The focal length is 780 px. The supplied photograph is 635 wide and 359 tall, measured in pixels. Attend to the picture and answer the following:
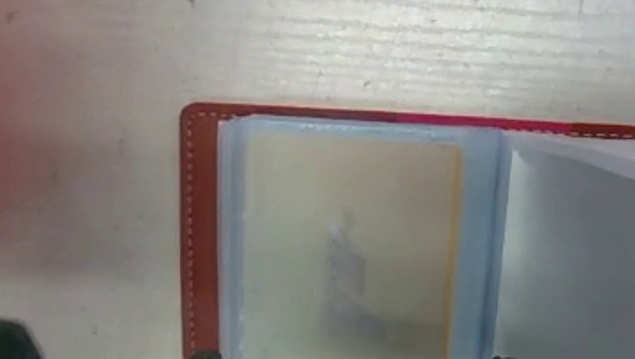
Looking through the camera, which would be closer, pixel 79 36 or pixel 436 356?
pixel 436 356

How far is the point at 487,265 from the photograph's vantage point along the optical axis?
19.5 cm

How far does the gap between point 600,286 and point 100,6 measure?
0.495ft

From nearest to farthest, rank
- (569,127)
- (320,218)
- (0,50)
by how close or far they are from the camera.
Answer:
1. (569,127)
2. (320,218)
3. (0,50)

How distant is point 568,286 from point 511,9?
6.9 centimetres

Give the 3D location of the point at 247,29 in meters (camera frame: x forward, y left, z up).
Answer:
(0.210, 0.018, 0.039)

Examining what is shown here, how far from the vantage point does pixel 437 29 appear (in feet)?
0.646

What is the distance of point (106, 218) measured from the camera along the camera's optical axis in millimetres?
228

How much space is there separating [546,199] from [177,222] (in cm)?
10.2

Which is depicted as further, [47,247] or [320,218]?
[47,247]

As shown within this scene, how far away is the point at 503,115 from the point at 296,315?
7.8cm

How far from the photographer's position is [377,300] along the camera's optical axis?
206mm

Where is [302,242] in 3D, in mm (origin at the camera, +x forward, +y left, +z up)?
(212, 4, -17)

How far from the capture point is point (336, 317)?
21.1 centimetres

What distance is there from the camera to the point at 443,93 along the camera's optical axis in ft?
0.651

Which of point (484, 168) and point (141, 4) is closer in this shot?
point (484, 168)

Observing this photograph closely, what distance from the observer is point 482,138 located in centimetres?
19.1

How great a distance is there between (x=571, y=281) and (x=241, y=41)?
0.345 ft

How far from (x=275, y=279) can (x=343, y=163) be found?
1.51 inches

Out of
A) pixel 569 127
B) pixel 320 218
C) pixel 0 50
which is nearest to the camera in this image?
pixel 569 127

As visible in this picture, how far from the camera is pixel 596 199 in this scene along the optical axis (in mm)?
183

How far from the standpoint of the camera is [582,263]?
0.608 ft

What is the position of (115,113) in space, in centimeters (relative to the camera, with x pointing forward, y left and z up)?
(22.3, 5.6, 1.8)
